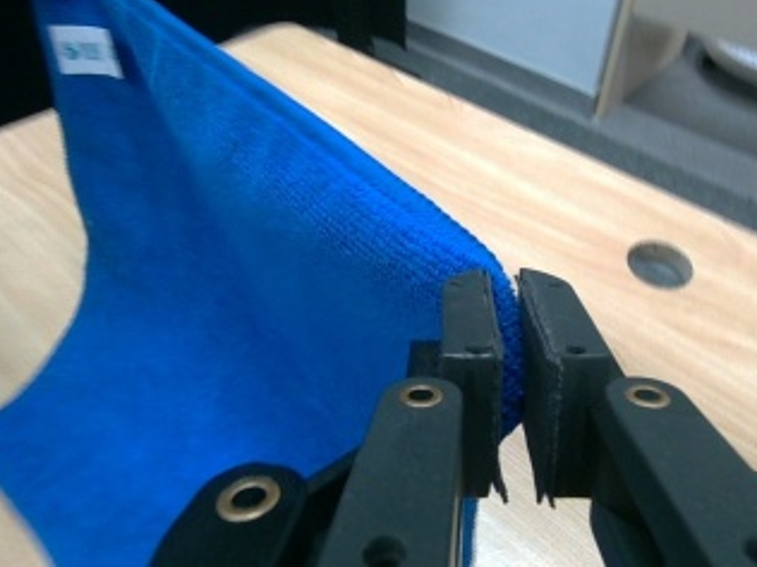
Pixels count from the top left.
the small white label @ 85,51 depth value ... 0.220 meters
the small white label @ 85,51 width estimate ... 0.025 meters
